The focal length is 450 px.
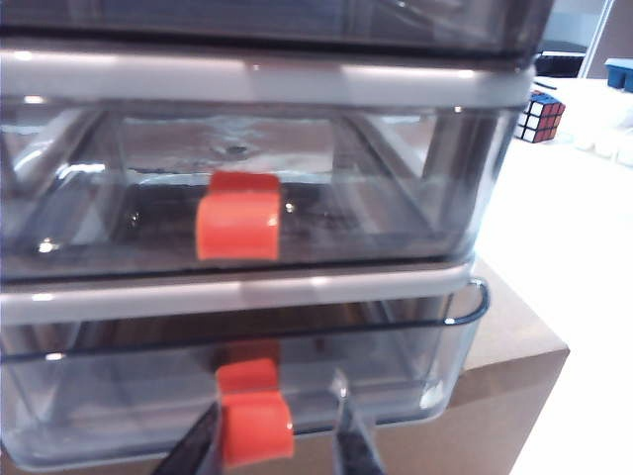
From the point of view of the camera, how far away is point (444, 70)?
3.66 inches

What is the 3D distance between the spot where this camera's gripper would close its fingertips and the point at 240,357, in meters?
0.035

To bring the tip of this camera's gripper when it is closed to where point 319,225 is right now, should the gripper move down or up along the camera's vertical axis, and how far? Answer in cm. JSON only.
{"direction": "up", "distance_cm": 4.1}

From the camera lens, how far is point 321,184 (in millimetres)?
108

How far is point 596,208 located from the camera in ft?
1.666

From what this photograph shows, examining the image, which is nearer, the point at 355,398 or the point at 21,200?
the point at 21,200

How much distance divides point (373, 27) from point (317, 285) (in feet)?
0.195

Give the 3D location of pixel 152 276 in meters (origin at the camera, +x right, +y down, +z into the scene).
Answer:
(-0.041, 0.009, 0.107)

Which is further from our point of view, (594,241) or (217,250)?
(594,241)

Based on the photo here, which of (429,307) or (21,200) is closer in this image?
(21,200)

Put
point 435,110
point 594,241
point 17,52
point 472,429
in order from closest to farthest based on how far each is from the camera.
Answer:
point 17,52 → point 435,110 → point 472,429 → point 594,241

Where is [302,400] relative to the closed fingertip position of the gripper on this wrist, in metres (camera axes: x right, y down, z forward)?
(0.002, 0.011, 0.042)

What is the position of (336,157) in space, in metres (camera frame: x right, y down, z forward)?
(0.003, -0.019, 0.106)

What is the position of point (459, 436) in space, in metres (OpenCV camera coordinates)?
(0.056, 0.083, 0.189)

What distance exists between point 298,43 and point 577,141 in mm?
728

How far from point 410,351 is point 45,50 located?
0.120m

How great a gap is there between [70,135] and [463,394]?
0.156 metres

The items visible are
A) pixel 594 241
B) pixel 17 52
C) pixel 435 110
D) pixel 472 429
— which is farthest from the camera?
pixel 594 241

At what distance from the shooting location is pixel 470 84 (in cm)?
9.5

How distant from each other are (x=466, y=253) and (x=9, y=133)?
4.29 inches

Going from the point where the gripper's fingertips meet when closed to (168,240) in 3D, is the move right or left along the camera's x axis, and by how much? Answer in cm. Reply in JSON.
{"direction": "left", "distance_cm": 2.7}

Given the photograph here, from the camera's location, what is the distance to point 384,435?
0.173m

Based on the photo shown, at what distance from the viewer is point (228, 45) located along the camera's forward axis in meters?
0.085

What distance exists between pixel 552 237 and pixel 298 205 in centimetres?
40.2

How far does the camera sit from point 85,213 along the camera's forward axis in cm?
9.9

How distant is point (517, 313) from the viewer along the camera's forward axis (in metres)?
0.194

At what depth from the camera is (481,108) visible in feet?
0.327
